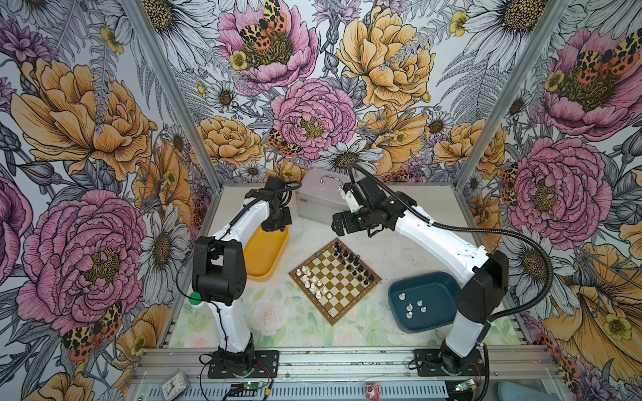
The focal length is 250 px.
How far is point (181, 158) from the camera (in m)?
0.990
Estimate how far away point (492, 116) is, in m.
1.005
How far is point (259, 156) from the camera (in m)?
1.168
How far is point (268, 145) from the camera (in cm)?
112.1
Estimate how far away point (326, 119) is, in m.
1.024
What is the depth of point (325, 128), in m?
1.057
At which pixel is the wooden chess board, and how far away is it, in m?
(330, 280), 0.913 m
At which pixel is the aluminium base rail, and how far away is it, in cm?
(384, 363), 76.9 cm
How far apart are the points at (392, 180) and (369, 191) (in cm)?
71.0
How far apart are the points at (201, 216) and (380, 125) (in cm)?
87.4
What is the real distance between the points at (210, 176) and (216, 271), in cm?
82.4
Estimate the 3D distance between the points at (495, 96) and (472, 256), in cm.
78.9
